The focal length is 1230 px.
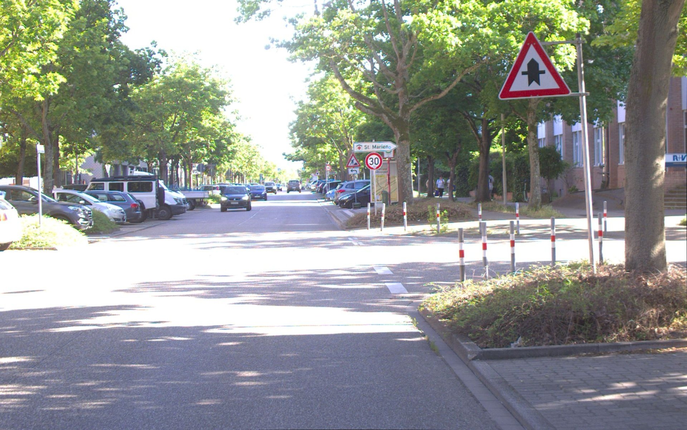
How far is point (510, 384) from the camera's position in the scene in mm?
9342

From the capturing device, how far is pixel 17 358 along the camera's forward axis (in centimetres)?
1095

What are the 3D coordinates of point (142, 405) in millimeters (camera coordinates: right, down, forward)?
(-1398, 1359, 8621)

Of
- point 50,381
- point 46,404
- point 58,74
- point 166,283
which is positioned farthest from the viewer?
point 58,74

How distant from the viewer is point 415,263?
2217 centimetres

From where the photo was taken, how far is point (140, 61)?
45082 mm

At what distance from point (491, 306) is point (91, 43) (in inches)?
1188

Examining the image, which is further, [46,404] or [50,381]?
[50,381]

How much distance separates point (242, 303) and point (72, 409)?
7.28 meters

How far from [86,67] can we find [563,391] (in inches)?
1338

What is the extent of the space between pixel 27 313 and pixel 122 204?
109 ft

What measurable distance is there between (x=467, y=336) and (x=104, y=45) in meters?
32.8

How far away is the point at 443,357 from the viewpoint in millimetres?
11014

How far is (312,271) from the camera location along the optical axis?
20.8 metres

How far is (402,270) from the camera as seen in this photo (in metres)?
20.9

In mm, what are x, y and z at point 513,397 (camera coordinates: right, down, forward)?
(1230, 1326, 8770)

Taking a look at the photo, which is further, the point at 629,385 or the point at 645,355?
the point at 645,355

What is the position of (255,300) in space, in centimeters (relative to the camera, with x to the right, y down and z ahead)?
(-114, 119, 1634)

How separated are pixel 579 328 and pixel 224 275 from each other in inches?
395

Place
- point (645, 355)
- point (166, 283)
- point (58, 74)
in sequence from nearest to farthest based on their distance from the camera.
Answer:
1. point (645, 355)
2. point (166, 283)
3. point (58, 74)

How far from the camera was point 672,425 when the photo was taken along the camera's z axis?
7.71 metres

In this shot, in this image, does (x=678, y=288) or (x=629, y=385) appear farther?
(x=678, y=288)

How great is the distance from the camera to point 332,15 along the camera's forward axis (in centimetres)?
4439
